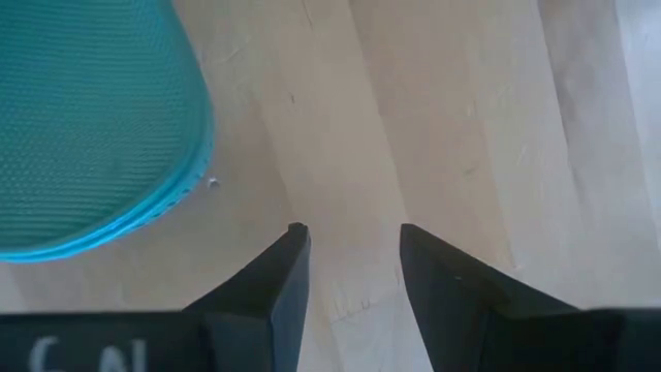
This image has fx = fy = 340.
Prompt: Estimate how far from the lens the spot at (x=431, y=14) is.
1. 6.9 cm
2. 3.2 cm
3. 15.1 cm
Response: 3

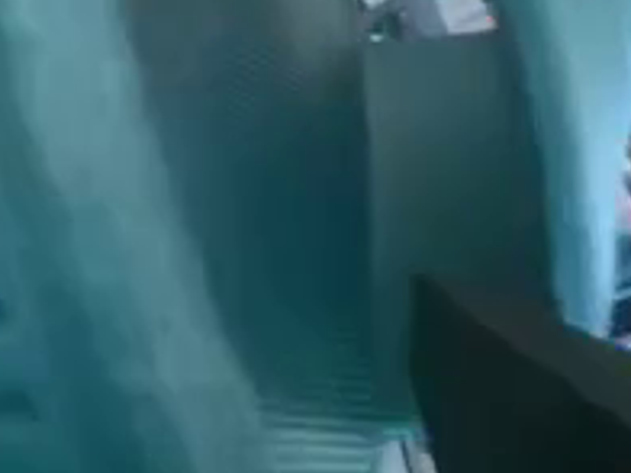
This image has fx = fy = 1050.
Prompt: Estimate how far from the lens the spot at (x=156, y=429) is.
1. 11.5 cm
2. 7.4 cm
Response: 2

